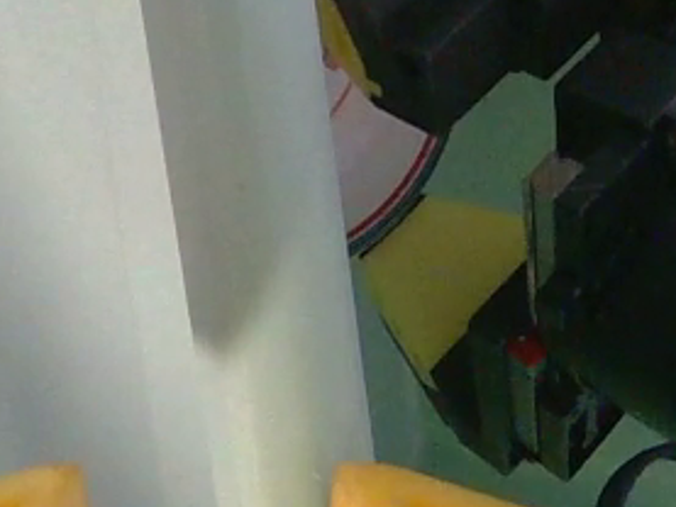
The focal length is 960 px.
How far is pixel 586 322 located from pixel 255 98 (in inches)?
4.83

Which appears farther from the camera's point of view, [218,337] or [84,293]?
[84,293]

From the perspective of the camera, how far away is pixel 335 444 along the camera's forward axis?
0.098 meters

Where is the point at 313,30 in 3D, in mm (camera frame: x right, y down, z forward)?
(-2, -22, 93)

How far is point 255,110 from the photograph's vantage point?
0.295 ft

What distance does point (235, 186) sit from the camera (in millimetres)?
91

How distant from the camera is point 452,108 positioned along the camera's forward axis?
17.1 centimetres

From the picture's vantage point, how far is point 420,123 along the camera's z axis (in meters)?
0.174

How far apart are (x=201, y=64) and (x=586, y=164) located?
0.099 m

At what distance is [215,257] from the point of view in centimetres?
9.2

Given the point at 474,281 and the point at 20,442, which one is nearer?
the point at 20,442

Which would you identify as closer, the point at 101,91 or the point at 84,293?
the point at 101,91

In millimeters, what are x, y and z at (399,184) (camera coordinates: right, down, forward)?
(17, -20, 281)

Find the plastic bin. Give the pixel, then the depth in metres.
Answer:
(69, 125), 0.139 metres

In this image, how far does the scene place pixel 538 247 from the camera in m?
0.184

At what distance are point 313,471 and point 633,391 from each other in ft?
0.382

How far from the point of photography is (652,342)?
7.46 inches

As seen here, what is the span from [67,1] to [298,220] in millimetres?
61
